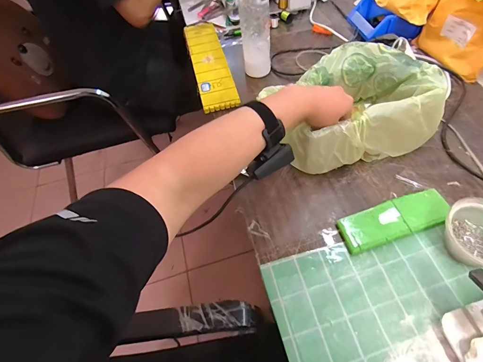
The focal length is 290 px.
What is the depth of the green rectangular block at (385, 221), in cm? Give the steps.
Edges: (342, 238), (446, 200)
Real size ~ 17.3 cm
Apparent size = sqrt((446 - 342)**2 + (238 - 200)**2) = 111 px
Depth = focal length * real size / apparent size = 290 * 17.3 / 111 = 45.2 cm
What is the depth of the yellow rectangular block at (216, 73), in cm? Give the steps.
Edges: (201, 23), (223, 110)
Real size ~ 22.5 cm
Apparent size = sqrt((223 - 201)**2 + (110 - 23)**2) = 90 px
Depth = focal length * real size / apparent size = 290 * 22.5 / 90 = 72.5 cm
